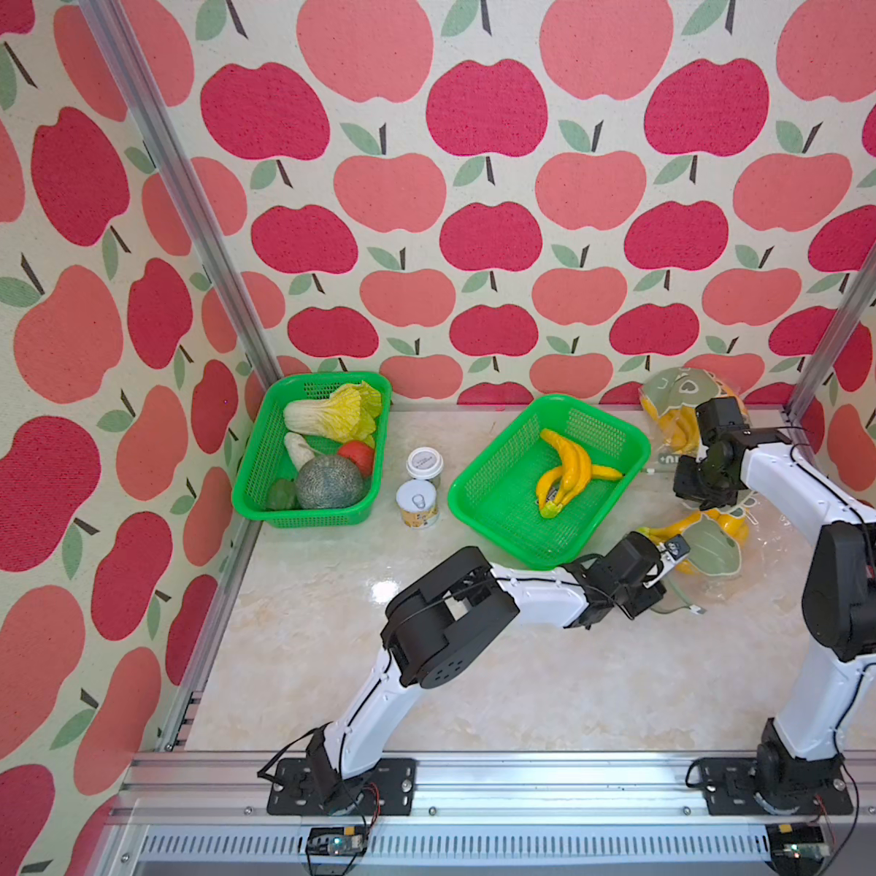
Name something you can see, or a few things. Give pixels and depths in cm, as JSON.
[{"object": "green netted melon", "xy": [328, 482], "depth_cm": 96.0}, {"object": "napa cabbage toy", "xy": [350, 413], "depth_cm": 108.6}, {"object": "red tomato toy", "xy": [355, 450], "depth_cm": 106.6}, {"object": "pull-tab tin can", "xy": [417, 499], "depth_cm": 100.8}, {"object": "white lidded cup", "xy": [425, 463], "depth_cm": 104.8}, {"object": "empty green plastic basket", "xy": [497, 491], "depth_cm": 107.7}]
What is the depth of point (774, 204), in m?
0.926
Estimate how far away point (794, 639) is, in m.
0.894
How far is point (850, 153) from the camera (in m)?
0.861
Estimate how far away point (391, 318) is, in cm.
109.5
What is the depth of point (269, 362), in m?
1.153
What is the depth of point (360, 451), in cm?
105.9
